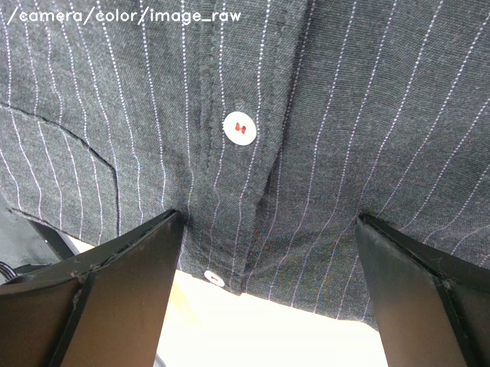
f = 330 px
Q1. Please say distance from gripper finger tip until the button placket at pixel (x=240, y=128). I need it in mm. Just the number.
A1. 51

